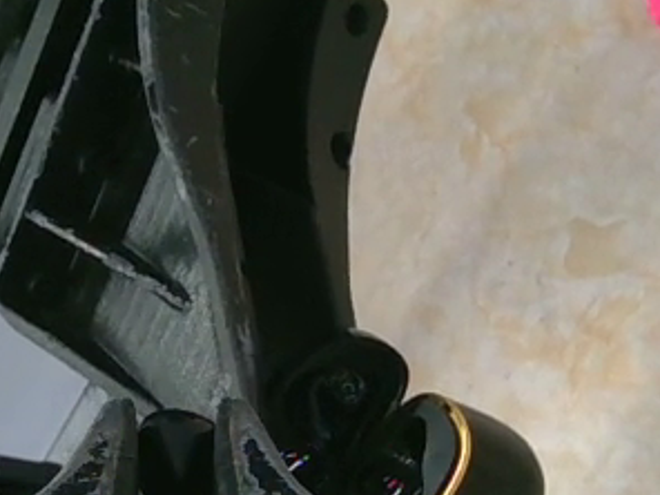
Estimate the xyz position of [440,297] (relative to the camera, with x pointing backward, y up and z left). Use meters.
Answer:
(-0.494, -0.026, -0.053)

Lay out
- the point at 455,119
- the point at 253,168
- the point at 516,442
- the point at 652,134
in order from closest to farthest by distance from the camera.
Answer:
the point at 516,442, the point at 253,168, the point at 652,134, the point at 455,119

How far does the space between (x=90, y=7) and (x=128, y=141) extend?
0.03m

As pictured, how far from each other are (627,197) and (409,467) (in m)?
0.28

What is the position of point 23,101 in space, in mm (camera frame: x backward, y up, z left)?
(-212, 33, 69)

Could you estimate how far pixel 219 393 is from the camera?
0.17 m

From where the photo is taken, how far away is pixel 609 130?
0.45 meters

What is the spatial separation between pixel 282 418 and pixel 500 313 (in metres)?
0.29

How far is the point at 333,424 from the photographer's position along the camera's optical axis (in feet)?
0.59

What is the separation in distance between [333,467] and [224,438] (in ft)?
0.19

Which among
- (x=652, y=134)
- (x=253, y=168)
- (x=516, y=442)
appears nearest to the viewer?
(x=516, y=442)

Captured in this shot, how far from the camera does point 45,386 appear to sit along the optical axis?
0.80 m

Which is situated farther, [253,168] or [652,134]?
[652,134]

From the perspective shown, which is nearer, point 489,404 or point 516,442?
point 516,442

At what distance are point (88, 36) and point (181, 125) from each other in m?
0.03

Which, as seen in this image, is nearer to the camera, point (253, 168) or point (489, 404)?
point (253, 168)

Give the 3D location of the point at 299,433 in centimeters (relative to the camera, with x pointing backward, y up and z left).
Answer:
(-18.0, -3.5, 0.6)

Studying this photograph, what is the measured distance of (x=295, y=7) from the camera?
233 millimetres

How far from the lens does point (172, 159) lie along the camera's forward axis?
0.19 m

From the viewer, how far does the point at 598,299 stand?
41.4 centimetres

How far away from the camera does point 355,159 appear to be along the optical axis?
0.61 m

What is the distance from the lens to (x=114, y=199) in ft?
0.68

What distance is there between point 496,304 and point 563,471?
9.4cm
